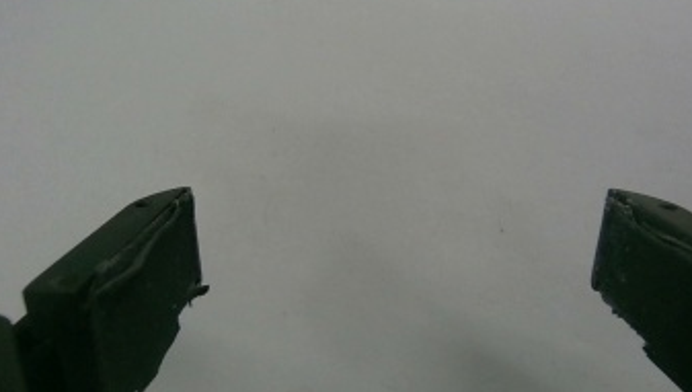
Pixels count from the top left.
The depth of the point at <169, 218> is 8.3 centimetres.
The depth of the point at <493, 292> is 13.9 centimetres.
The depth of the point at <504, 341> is 13.1 centimetres.
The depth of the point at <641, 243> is 7.7 centimetres.
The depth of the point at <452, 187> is 15.9 centimetres.
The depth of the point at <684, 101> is 18.4 centimetres.
